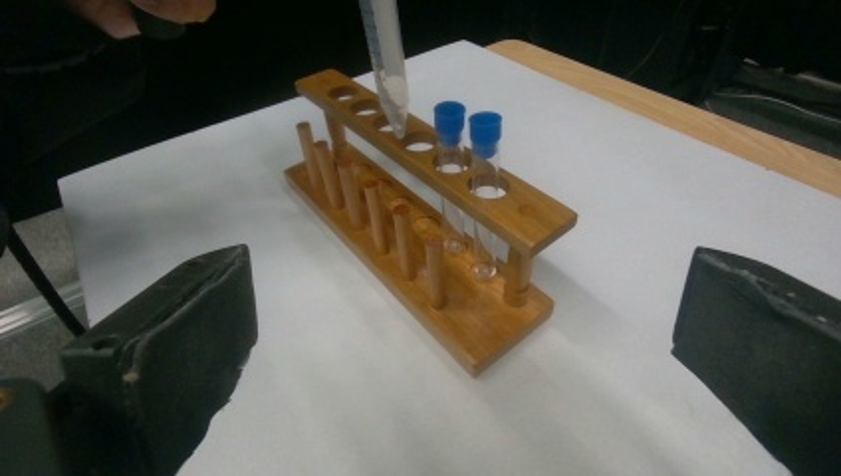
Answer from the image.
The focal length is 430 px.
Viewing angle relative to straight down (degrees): 45
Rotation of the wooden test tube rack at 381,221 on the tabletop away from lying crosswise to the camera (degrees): 52
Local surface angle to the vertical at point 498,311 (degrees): 88
